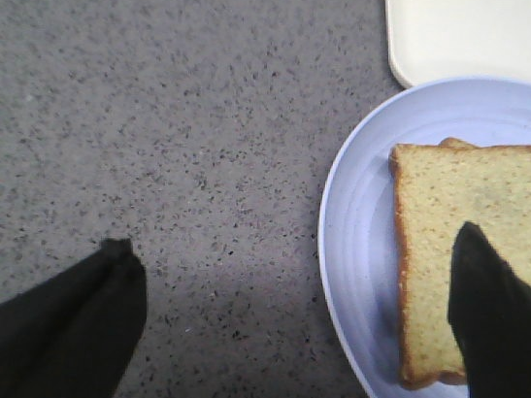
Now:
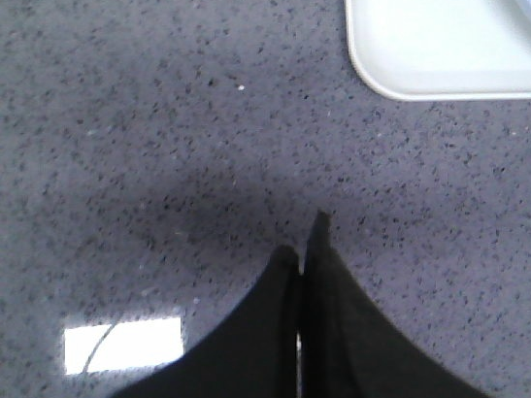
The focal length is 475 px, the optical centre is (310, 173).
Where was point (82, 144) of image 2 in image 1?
[160, 99]
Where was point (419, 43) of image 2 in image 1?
[449, 66]
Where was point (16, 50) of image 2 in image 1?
[123, 32]
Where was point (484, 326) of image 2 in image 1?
hidden
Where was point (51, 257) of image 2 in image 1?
[113, 179]
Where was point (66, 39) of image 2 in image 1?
[164, 30]
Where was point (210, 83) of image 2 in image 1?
[272, 73]
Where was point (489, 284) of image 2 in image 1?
hidden
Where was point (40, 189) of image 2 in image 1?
[117, 126]
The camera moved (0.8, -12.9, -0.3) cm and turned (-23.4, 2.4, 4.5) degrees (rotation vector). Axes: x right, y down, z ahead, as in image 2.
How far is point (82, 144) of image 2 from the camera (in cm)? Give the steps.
In image 1: (160, 99)
Lens distortion: small
Corrected for the turn = (160, 99) rotated by (23.4, -2.4, -4.5) degrees = (96, -113)
Disparity in y = -113 − 144 = -257 px
Pixels from centre = -113 − 173 = -286 px
Depth = (focal length × move down − pixels from centre × move ahead) / disparity = (475 × (-12.9) − (-286) × (-0.3)) / (-257) = (-6127.5 − 85.8) / (-257) = -6213.3 / (-257) = 24.2 cm
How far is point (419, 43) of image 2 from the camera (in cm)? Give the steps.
In image 1: (449, 66)
Lens distortion: small
Corrected for the turn = (449, 66) rotated by (23.4, -2.4, -4.5) degrees = (435, -183)
Disparity in y = -183 − 43 = -226 px
Pixels from centre = -183 − 173 = -356 px
Depth = (focal length × move down − pixels from centre × move ahead) / disparity = (475 × (-12.9) − (-356) × (-0.3)) / (-226) = (-6127.5 − 106.8) / (-226) = -6234.3 / (-226) = 27.6 cm
